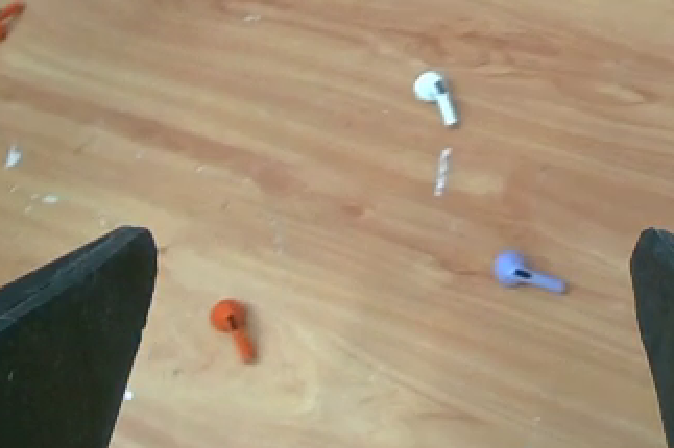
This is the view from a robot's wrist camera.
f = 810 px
What's the depth of the purple earbud near (512, 269) in this frame (meters)?

0.369

Relative to my fingertips, how far to the side is the purple earbud near (512, 269) (meters)? Count right as positive.

0.046

